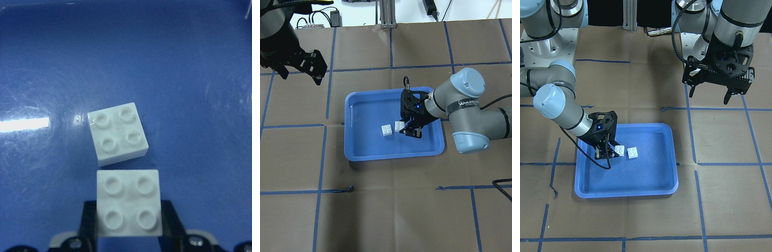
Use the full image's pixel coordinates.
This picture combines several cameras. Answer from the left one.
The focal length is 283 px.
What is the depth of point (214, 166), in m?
0.189
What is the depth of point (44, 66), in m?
0.219
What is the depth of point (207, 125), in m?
0.200
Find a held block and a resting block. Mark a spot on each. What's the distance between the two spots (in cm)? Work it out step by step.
Held block: at (129, 203), depth ≈ 14.6 cm
Resting block: at (119, 133), depth ≈ 17.9 cm
Difference across the image ≈ 3.4 cm
Depth difference = 17.9 - 14.6 = 3.3 cm
Straight-line distance = sqrt(difference across the image^2 + depth difference^2) = sqrt(3.4^2 + 3.3^2) = 4.7 cm
